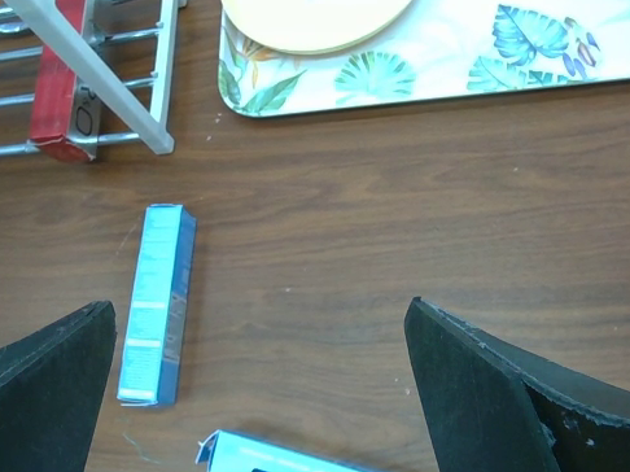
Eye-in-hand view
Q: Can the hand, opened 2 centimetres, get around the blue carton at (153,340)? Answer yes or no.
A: no
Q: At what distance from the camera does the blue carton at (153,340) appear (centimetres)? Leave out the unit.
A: 39.3
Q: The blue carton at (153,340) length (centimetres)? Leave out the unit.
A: 16.0
